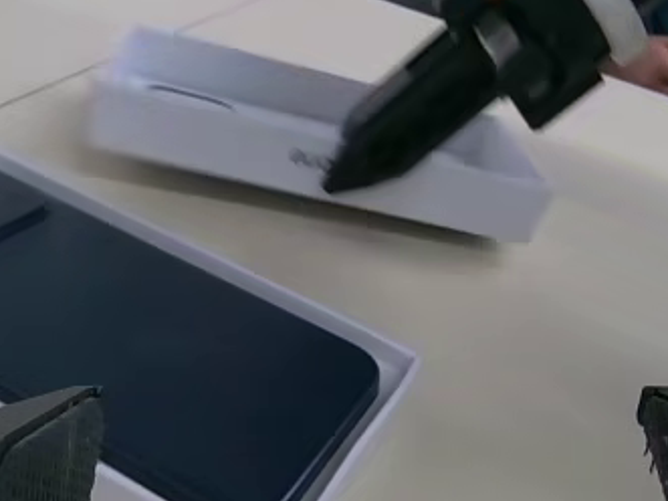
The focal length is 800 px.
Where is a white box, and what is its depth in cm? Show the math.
Position in the image: (178, 102)
Opposite edges: (96, 81), (549, 194)
Size in the image = sqrt((549 - 96)^2 + (194 - 81)^2) = 467 px
Physical size: about 17.7 cm
Distance from the camera = focal length * physical size / size in the image = 800 * 17.7 / 467 = 30.3 cm
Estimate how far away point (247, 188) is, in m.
0.328
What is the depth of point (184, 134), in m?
0.301
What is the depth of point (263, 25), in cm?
50.7
